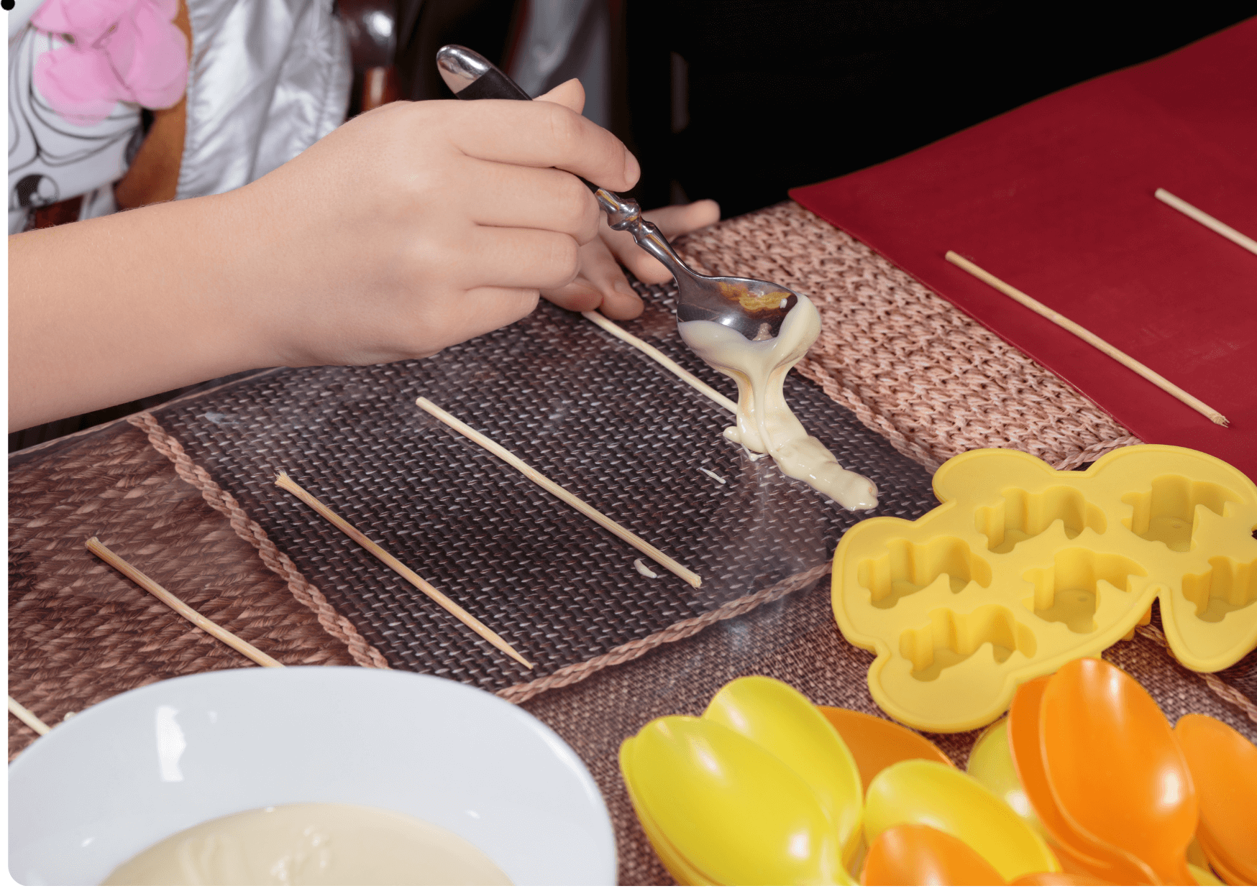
Looking through the camera, the metal spoon @ (x=625, y=215) is about 21.8 inches away.
From where the picture was taken, the white ceramic bowl @ (x=305, y=762) is about 16.0 inches away.
The real-world length of the white ceramic bowl @ (x=305, y=762) comes to approximately 5.7 inches.
In the real world, the longest dimension of the metal spoon @ (x=625, y=215) is about 6.1 inches.
